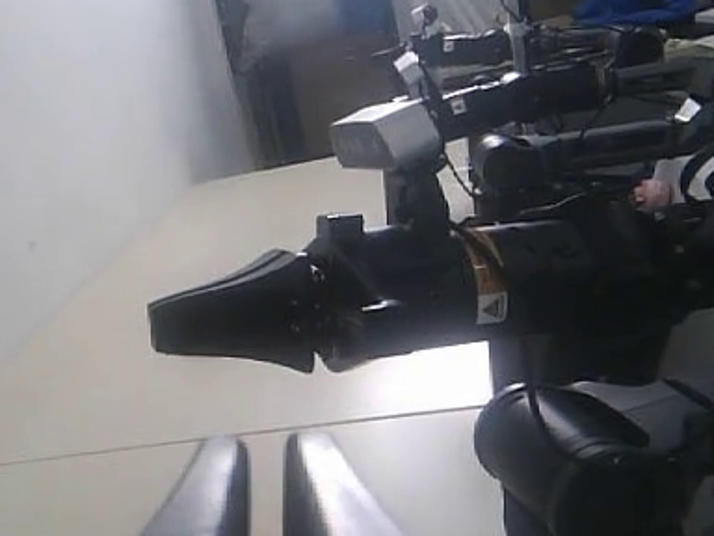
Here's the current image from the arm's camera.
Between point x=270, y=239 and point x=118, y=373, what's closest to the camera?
point x=118, y=373
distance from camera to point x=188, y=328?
16.1 inches
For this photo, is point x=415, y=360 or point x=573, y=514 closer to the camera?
point x=573, y=514
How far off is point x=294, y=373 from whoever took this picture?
38.4 inches
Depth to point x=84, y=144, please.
59.3 inches
